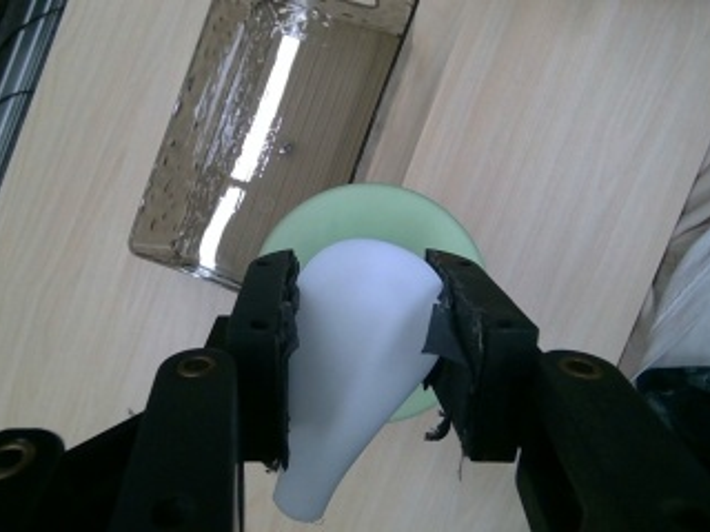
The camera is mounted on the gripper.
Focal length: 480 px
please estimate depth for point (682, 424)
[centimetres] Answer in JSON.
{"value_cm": 41.0}

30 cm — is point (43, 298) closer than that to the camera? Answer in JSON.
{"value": false}

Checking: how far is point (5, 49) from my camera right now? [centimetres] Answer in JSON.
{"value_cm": 110.7}

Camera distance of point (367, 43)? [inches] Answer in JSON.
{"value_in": 17.1}

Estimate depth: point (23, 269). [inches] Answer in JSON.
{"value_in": 17.9}

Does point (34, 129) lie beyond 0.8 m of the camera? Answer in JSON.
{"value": false}

